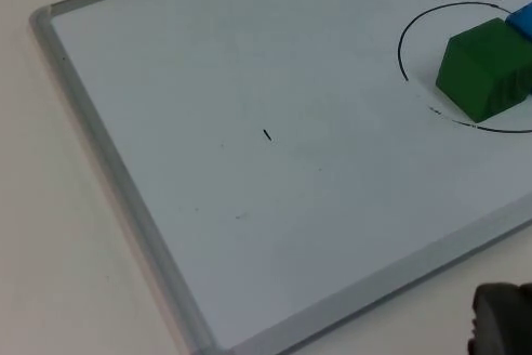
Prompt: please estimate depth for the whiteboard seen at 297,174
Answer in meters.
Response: 0.482

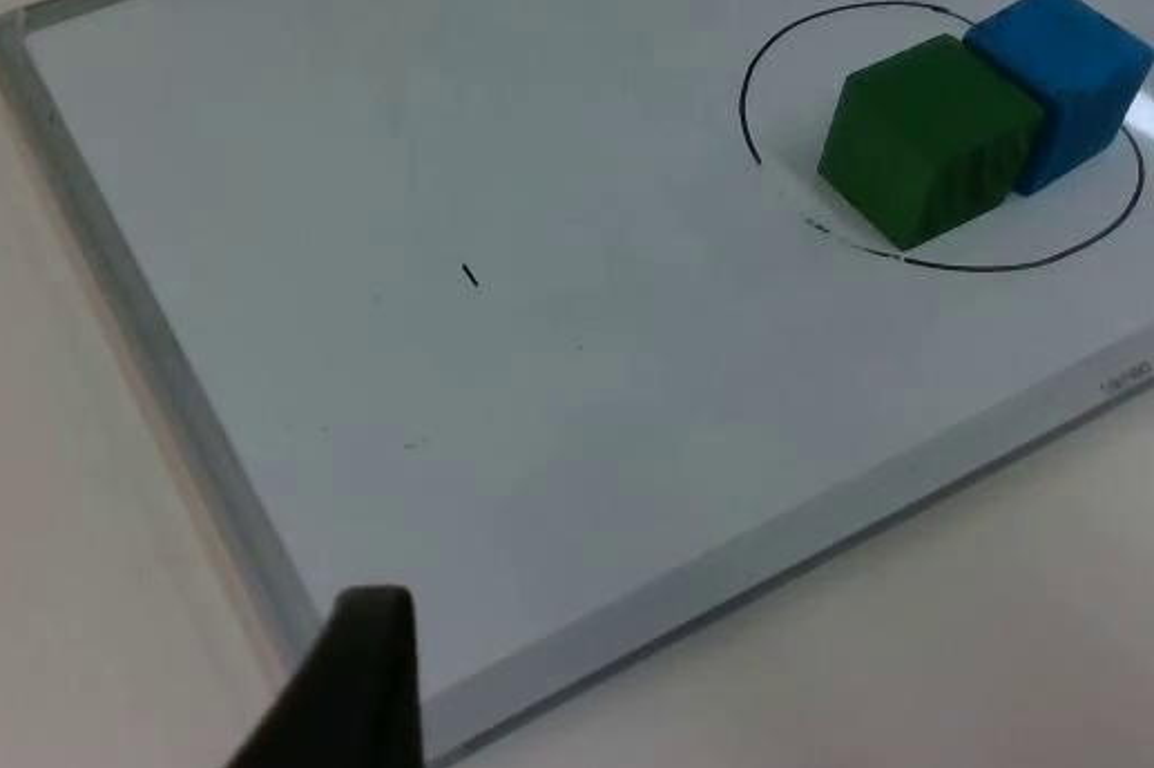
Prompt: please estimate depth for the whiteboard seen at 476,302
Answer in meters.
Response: 0.500

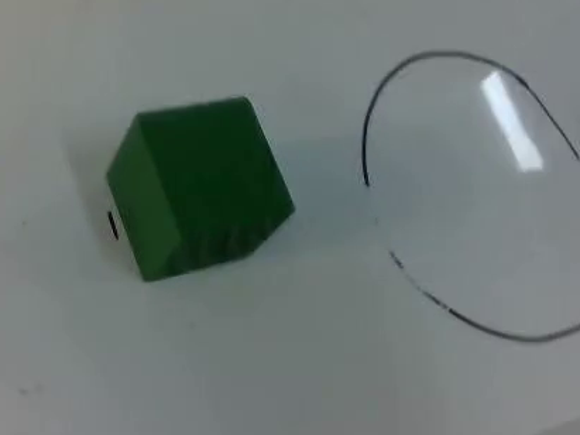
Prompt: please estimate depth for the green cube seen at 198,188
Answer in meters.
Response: 0.317

